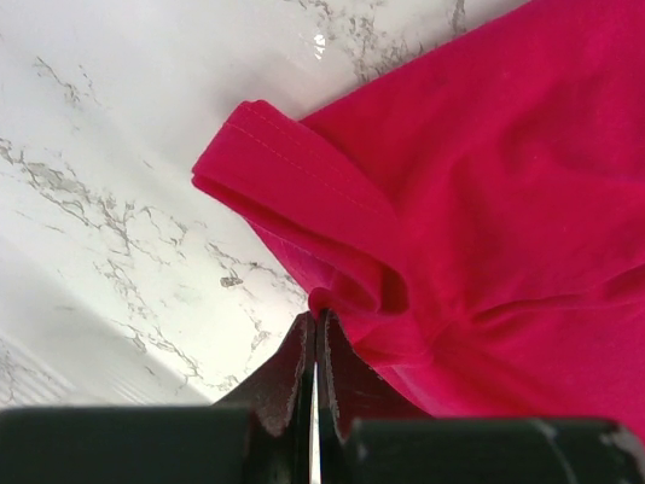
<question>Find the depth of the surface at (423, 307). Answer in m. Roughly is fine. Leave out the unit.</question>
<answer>0.20</answer>
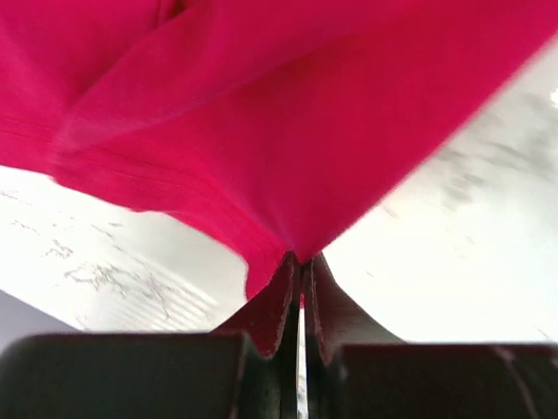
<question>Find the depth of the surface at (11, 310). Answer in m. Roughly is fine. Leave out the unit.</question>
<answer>0.36</answer>
